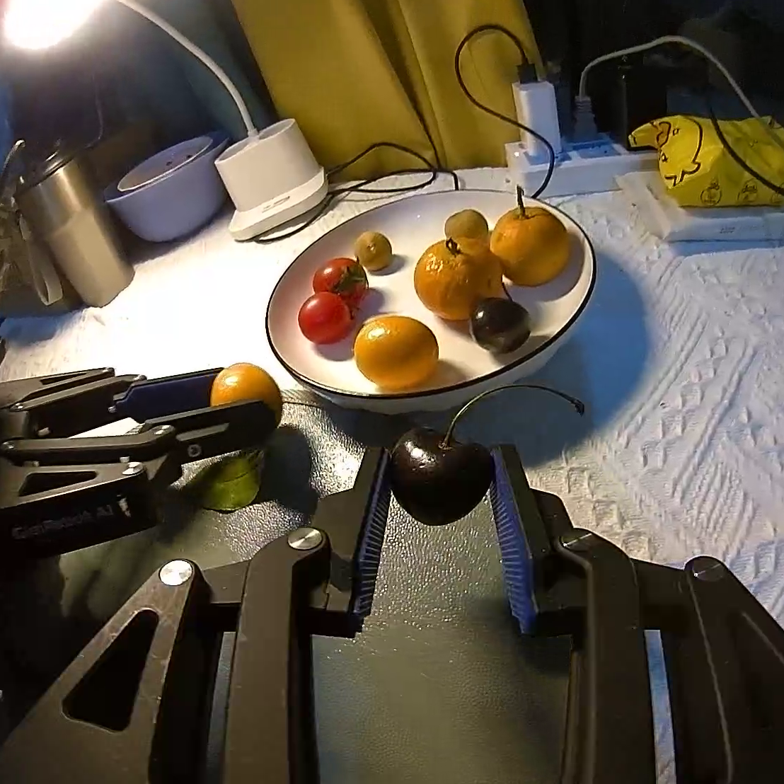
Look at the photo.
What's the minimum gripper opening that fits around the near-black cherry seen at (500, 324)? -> 2.6 cm.
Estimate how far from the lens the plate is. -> 18.4 cm.
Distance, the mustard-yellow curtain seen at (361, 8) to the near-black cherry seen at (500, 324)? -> 28.8 cm.
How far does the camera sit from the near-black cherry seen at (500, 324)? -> 18.7 cm.
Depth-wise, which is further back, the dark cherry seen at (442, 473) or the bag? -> The bag.
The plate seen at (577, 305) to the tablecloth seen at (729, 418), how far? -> 8.5 cm.
